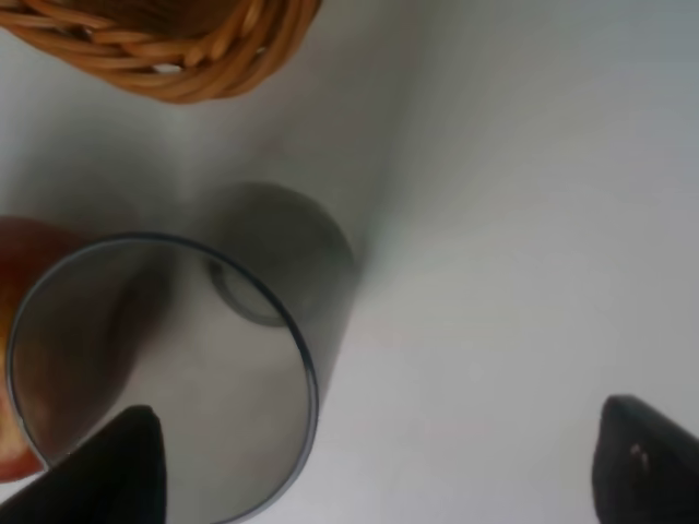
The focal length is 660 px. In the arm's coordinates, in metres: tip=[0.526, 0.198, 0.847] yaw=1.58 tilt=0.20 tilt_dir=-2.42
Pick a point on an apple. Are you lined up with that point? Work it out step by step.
Apple: at (20, 249)
Going straight down, the gripper lands at: (403, 277)
Error right in the picture ≈ -0.105 m
Error up in the picture ≈ 0.018 m
Picture right, in the arm's axes = (cos(yaw), sin(yaw)) = (cos(1.58), sin(1.58)) = (-0.009, 1.000)
Picture up, in the arm's axes = (-sin(yaw), cos(yaw)) = (-1.000, -0.009)
Move = error right × picture right + error up × picture up = -0.105 × (-0.009, 1.000) + 0.018 × (-1.000, -0.009) = (-0.017, -0.105) m
Goal = tip + move = (0.526, 0.198) + (-0.017, -0.105) = (0.509, 0.093) m
Distance to move = √((-0.017)² + (-0.105)²) = 0.106 m
Lined up (within 0.02 m)? 0.106 ≥ 0.02, so no
